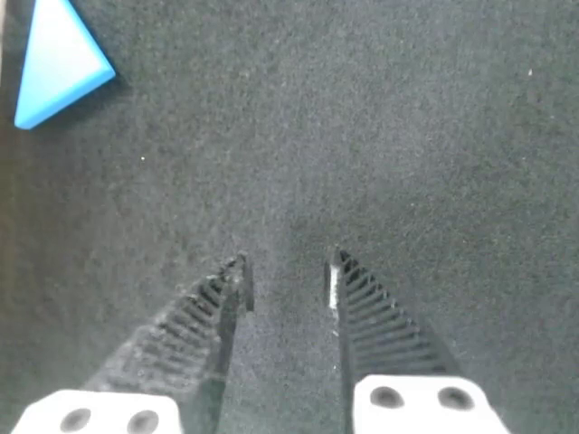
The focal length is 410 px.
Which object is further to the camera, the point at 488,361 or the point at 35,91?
the point at 488,361

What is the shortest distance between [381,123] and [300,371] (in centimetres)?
9.2

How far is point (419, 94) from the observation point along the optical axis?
0.450 ft

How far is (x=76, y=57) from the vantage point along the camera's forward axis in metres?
0.127

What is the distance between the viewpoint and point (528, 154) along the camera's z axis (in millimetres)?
140

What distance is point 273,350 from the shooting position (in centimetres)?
14.8

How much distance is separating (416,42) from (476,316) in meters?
0.097

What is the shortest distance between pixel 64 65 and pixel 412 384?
0.431 ft

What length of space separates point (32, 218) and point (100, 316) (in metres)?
0.041

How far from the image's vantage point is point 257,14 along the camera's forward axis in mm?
133

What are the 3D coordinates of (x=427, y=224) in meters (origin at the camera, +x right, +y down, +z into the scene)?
(0.050, 0.005, 0.143)

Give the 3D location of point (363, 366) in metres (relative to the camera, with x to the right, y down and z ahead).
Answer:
(0.018, 0.035, 0.092)

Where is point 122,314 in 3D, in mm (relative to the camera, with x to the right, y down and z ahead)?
(-57, 37, 146)

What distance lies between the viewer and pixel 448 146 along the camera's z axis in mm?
140

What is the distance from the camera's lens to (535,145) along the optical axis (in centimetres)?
14.0

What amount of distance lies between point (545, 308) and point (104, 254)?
15.7cm

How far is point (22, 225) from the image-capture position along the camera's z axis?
0.141 metres

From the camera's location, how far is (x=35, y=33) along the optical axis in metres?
0.127
